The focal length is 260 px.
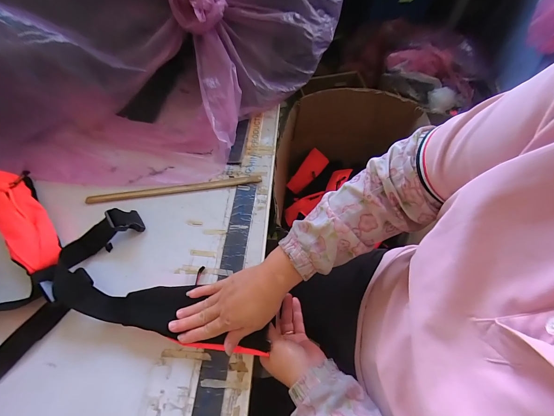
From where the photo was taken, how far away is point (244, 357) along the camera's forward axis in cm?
37.8

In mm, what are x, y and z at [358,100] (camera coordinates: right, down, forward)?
(319, -419, 1020)

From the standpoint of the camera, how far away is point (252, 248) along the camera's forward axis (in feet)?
1.50

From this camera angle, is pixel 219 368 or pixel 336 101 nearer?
pixel 219 368

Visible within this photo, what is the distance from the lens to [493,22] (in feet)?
3.59

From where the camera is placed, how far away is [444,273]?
222 millimetres

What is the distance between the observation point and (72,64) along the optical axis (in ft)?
1.50

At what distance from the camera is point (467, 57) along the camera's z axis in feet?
3.55

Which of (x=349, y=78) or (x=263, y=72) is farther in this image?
(x=349, y=78)

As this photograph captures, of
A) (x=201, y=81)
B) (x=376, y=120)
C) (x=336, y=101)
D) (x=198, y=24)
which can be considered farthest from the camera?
(x=376, y=120)

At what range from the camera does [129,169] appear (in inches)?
20.96

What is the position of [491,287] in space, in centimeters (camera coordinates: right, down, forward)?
(16.2, 6.0, 19.9)

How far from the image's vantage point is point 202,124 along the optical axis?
515 mm

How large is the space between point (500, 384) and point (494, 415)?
0.76 inches

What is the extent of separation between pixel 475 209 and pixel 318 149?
105.0cm

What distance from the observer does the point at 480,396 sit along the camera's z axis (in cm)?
18.4

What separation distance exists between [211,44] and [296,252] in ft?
1.44

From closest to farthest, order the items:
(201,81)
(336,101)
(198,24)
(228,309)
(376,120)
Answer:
(228,309) → (198,24) → (201,81) → (336,101) → (376,120)

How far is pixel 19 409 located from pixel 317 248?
0.46m

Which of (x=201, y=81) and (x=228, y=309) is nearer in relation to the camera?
(x=228, y=309)

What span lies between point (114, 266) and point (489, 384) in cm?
49.6

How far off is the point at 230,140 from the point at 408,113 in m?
0.92

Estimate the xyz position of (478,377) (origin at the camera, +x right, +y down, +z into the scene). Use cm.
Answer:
(14.6, 12.3, 19.2)
